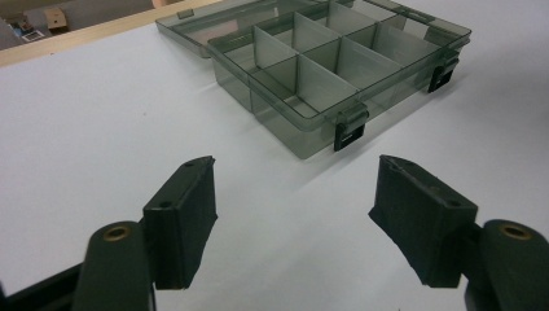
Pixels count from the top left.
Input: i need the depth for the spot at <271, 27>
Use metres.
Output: 0.268 m.
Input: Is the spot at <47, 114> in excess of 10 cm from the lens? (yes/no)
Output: Yes.
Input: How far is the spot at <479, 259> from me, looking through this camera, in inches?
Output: 2.4 in.
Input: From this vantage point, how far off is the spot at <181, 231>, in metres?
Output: 0.071 m.
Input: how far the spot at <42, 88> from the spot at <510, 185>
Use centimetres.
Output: 39.9 cm.
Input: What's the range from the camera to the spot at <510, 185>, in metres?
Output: 0.194 m.
